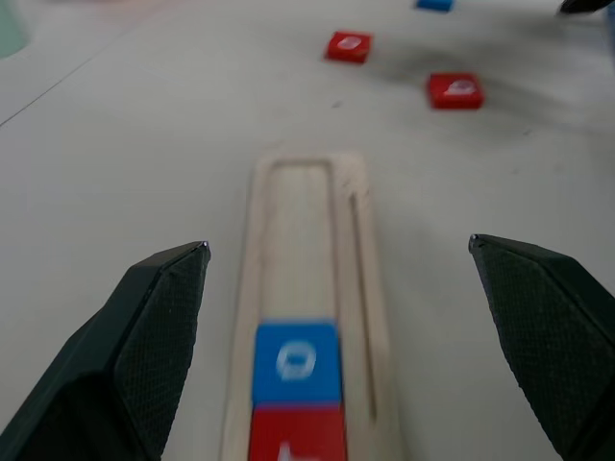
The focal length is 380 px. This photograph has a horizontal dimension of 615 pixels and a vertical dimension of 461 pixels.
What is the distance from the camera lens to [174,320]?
0.253 feet

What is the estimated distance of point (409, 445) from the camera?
0.130m

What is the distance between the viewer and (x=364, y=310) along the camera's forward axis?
0.164 m

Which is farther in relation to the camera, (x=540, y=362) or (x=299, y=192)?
(x=299, y=192)

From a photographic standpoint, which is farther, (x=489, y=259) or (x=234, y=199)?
(x=234, y=199)

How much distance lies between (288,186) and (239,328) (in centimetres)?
8.6

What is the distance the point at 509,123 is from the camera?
0.243 meters

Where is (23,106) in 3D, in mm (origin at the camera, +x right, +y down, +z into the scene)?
(-204, -89, 266)

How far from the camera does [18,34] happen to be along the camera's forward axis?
1.020ft

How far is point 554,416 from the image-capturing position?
6.9cm

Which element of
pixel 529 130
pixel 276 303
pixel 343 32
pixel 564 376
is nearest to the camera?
pixel 564 376

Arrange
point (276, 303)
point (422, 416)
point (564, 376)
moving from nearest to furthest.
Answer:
1. point (564, 376)
2. point (422, 416)
3. point (276, 303)

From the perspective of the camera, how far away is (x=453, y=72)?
0.916 ft

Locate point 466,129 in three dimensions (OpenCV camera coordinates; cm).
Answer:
(10.0, -6.5, 23.9)

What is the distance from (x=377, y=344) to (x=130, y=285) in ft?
0.361

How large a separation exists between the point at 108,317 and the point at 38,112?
0.267 metres

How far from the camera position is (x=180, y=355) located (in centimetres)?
7.9

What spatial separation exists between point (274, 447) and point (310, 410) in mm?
17

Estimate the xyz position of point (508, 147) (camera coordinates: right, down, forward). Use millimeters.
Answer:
(121, -51, 228)

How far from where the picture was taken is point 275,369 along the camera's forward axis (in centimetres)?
13.9

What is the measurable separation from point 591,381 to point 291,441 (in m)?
0.094

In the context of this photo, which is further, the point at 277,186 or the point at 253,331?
the point at 277,186
